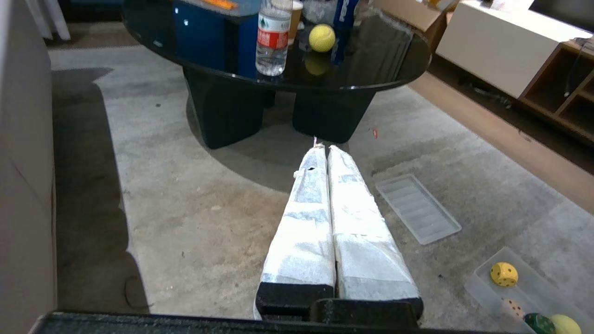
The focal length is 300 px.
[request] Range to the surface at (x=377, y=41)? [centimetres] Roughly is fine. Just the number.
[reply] 94
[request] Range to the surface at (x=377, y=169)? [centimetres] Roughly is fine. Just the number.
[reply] 116
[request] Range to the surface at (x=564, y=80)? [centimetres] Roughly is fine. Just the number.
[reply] 151
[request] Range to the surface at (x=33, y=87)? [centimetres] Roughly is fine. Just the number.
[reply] 71
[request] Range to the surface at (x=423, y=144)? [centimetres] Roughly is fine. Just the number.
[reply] 134
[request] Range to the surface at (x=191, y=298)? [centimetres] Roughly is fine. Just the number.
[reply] 72
